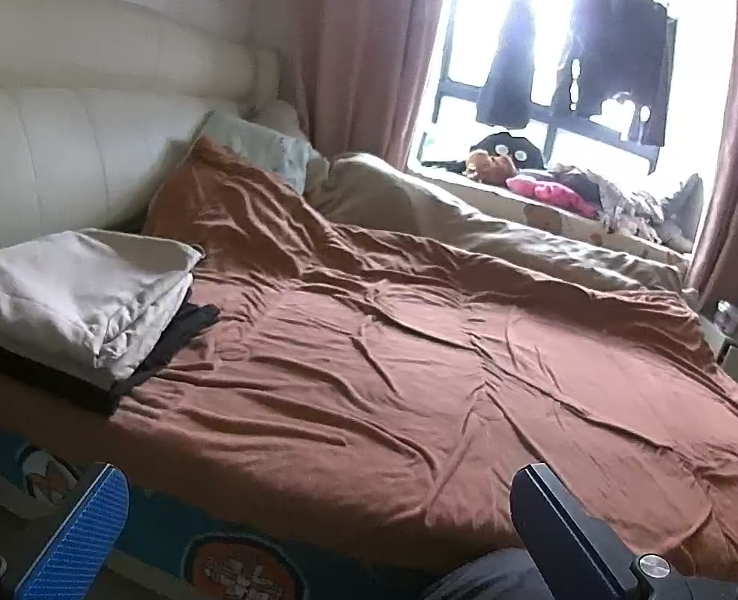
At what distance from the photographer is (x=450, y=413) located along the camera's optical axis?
61.4cm

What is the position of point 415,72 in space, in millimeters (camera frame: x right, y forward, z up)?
(201, 1654, 895)

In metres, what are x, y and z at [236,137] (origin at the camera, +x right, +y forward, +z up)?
(-0.397, 1.318, 0.508)

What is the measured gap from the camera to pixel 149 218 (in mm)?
1036

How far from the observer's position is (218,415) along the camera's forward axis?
19.30 inches

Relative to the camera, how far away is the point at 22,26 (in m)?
0.601

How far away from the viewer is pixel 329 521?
0.412 metres

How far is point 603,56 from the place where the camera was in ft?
6.135

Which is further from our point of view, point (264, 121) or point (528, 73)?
point (528, 73)

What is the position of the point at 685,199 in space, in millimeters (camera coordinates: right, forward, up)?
(1657, 1940, 541)

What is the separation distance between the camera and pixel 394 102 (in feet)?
5.636

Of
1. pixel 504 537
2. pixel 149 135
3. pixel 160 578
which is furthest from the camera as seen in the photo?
pixel 149 135

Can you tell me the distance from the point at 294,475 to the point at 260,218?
30.29 inches

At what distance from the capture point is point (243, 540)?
0.443 meters

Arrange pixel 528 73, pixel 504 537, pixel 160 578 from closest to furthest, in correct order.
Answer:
pixel 504 537 → pixel 160 578 → pixel 528 73

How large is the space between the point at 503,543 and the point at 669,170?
8.009 ft

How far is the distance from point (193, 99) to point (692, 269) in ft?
6.884

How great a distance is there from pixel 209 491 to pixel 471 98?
2.302 m

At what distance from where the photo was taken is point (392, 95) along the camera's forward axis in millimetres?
1703

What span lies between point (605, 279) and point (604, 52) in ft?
4.472

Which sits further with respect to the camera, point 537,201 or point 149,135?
point 537,201

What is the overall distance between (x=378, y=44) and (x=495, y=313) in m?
1.207
